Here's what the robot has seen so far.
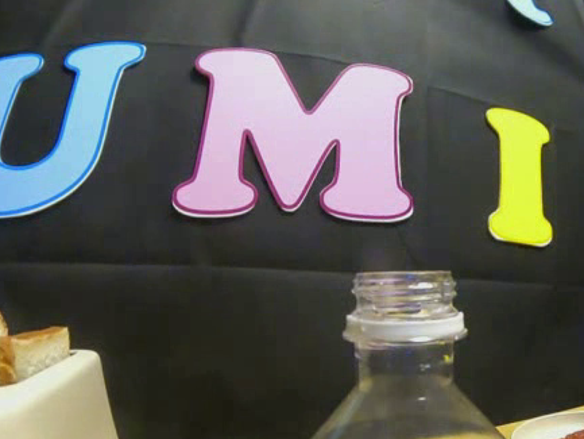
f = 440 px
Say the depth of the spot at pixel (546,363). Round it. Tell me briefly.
0.64 metres from the camera.
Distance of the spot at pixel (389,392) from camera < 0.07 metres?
no
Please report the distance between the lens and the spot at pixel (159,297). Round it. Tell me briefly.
Estimated at 0.50 metres.
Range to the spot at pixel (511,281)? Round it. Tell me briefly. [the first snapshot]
0.65 metres.
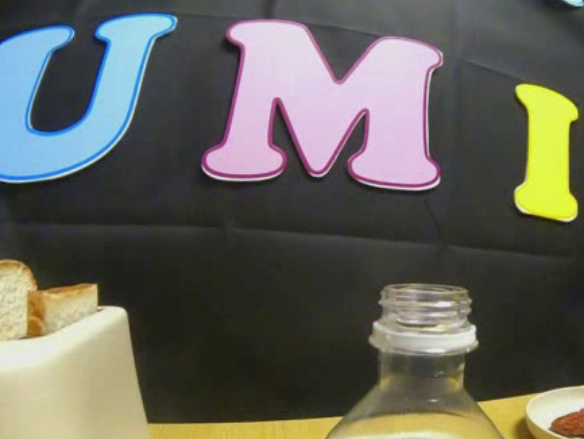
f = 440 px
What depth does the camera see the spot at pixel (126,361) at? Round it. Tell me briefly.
About 0.30 metres.
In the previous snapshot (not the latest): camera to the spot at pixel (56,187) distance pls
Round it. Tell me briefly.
0.50 metres, roughly.
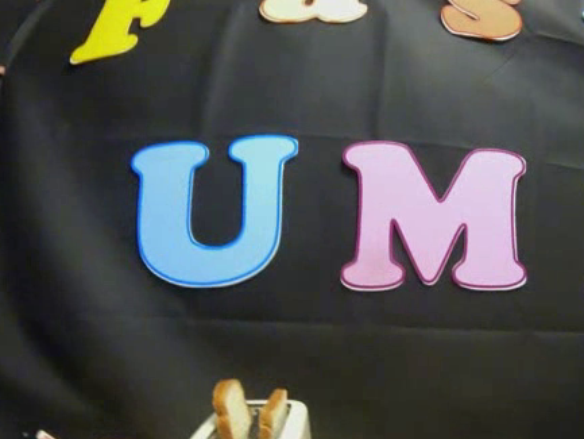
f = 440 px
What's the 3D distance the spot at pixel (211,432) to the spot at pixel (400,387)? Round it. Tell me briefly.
Straight line: 0.37 metres.
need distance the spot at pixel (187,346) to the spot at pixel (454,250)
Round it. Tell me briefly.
About 0.48 metres, straight-line.
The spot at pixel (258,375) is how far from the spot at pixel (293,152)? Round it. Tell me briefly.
Approximately 0.43 metres.
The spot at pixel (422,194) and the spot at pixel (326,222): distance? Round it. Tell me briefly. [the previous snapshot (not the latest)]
Approximately 0.15 metres.
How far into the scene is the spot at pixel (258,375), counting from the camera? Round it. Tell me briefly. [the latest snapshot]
Estimated at 0.68 metres.
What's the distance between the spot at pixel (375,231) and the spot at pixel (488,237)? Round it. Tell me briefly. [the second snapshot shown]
About 0.19 metres, straight-line.
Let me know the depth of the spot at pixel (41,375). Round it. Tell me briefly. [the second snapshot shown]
Estimated at 0.18 metres.
